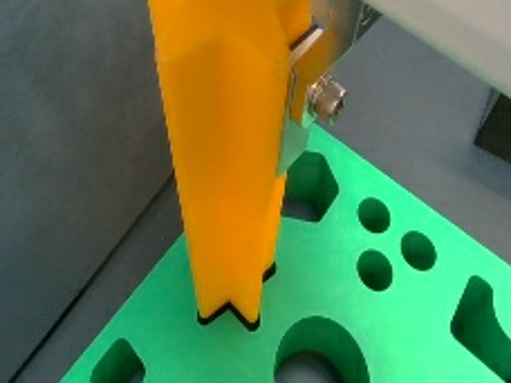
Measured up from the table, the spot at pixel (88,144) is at 2.1 inches.
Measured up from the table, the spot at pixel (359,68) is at 0.0 inches.
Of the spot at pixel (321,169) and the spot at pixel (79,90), the spot at pixel (79,90) is higher.
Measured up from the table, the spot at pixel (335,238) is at 1.9 inches.
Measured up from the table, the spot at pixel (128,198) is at 0.7 inches.
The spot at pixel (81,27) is 3.8 inches above the table.
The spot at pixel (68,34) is 3.9 inches above the table.
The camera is 10.0 inches above the table.
